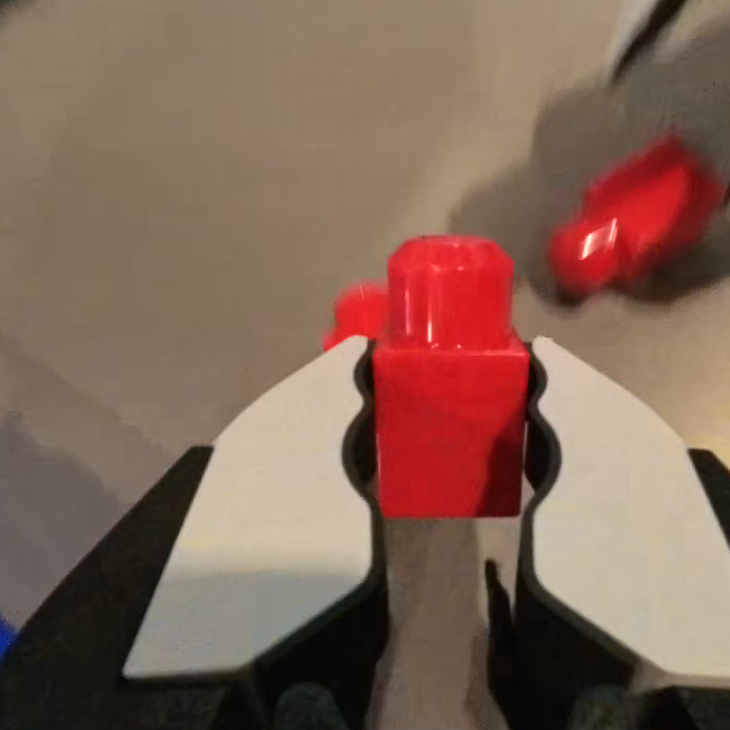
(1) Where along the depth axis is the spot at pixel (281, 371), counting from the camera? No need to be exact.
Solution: 10 inches or so.
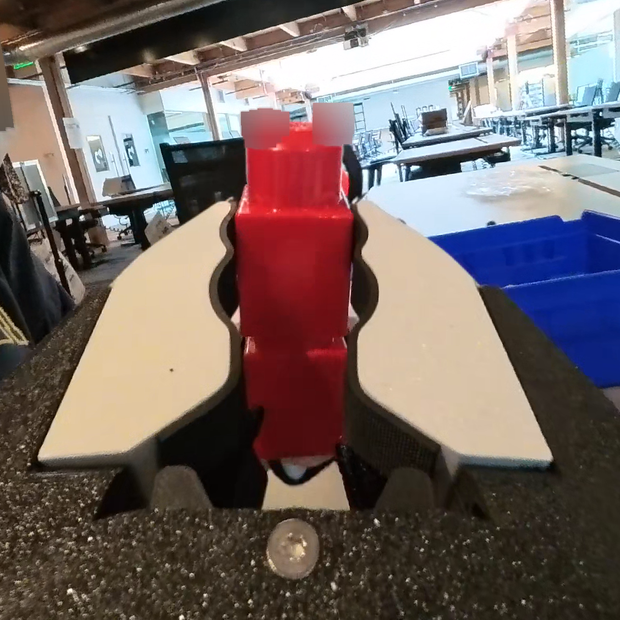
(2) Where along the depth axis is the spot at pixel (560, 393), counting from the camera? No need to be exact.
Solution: 3 inches or so.
